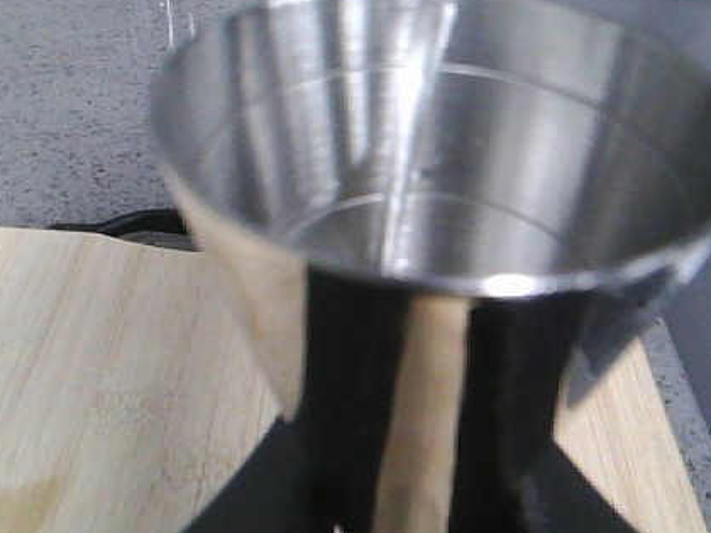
Depth of the spot at pixel column 346, row 318 from the viewer?
Answer: 2.4 inches.
What's the spatial distance between the spot at pixel column 251, row 305 and the spot at pixel column 200, row 324?
Answer: 7.6 inches.
In the actual world, the spot at pixel column 148, row 478 is how far from the spot at pixel column 302, row 144?
Answer: 5.3 inches.
Say which is more distant from the camera: the spot at pixel column 200, row 324 or the spot at pixel column 95, row 202.
Answer: The spot at pixel column 95, row 202.
